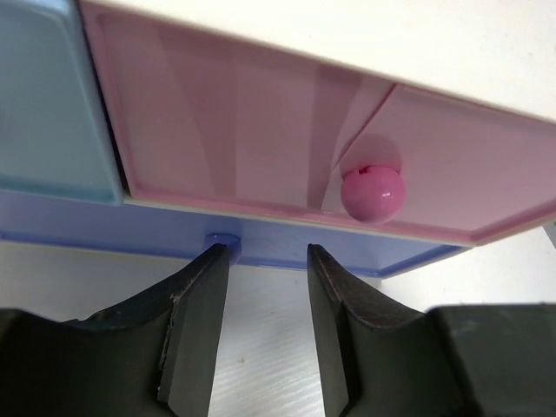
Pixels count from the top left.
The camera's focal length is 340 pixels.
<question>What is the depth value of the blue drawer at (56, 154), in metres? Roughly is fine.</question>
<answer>0.09 m.</answer>
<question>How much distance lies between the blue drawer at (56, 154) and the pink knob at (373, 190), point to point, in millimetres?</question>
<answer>85 mm.</answer>
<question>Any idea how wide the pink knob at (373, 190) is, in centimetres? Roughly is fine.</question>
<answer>2 cm.</answer>
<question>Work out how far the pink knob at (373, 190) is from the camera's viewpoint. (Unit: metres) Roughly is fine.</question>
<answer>0.10 m.</answer>
